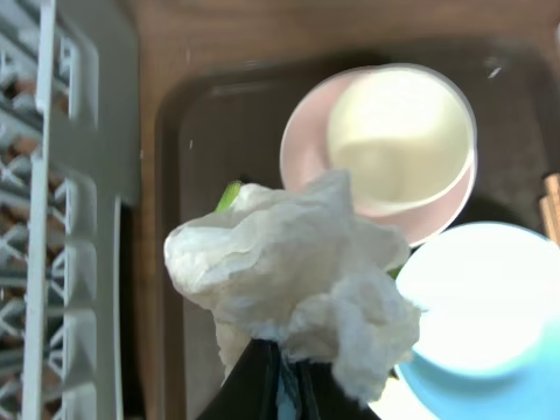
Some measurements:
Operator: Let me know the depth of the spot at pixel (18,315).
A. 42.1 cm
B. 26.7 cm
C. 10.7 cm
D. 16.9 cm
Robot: B. 26.7 cm
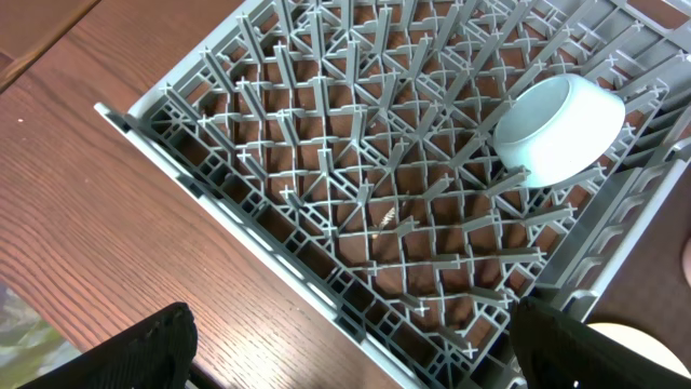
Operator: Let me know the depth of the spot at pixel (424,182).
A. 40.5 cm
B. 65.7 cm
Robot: A. 40.5 cm
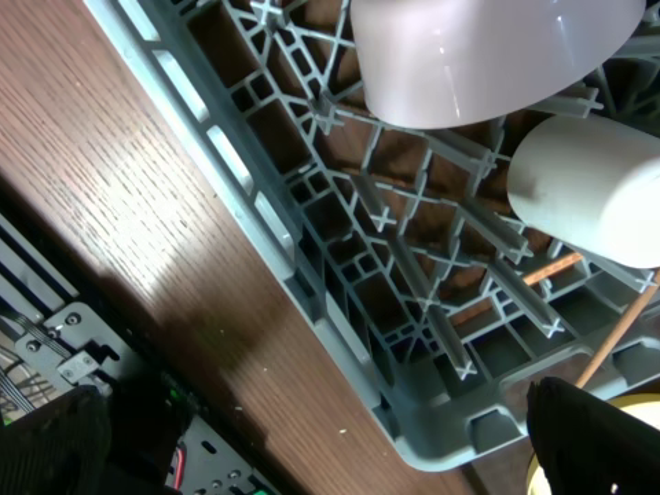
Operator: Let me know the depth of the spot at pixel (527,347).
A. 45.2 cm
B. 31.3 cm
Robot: B. 31.3 cm
